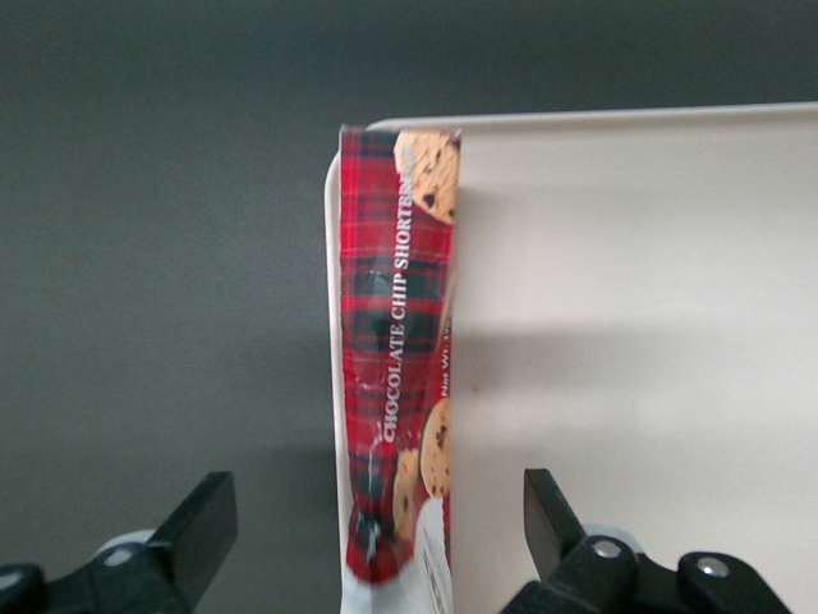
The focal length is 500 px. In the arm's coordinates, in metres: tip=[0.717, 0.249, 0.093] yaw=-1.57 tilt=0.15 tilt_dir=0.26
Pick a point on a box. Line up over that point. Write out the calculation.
Box: pixel (390, 371)
Spot straight below the gripper: (378, 464)
Gap right in the image ≈ 0.005 m
Gap up in the image ≈ 0.033 m
Image right, in the arm's axes = (cos(yaw), sin(yaw)) = (cos(-1.57), sin(-1.57)) = (0.001, -1.000)
Image up, in the arm's axes = (-sin(yaw), cos(yaw)) = (1.000, 0.001)
Move = gap right * image right + gap up * image up = 0.005 * (0.001, -1.000) + 0.033 * (1.000, 0.001) = (0.033, -0.005) m
Target = tip + move = (0.717, 0.249) + (0.033, -0.005) = (0.750, 0.244) m
Length of the move = sqrt(0.033^2 + (-0.005)^2) = 0.033 m
Already lined up (within 0.02 m)? 0.033 >= 0.02, so no
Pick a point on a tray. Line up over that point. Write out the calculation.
Tray: pixel (639, 333)
Spot straight below the gripper: (378, 464)
Gap right in the image ≈ 0.123 m
Gap up in the image ≈ 0.039 m
Image right, in the arm's axes = (cos(yaw), sin(yaw)) = (cos(-1.57), sin(-1.57)) = (0.001, -1.000)
Image up, in the arm's axes = (-sin(yaw), cos(yaw)) = (1.000, 0.001)
Move = gap right * image right + gap up * image up = 0.123 * (0.001, -1.000) + 0.039 * (1.000, 0.001) = (0.039, -0.123) m
Target = tip + move = (0.717, 0.249) + (0.039, -0.123) = (0.756, 0.126) m
Length of the move = sqrt(0.039^2 + (-0.123)^2) = 0.129 m
Already lined up (within 0.02 m)? 0.129 >= 0.02, so no
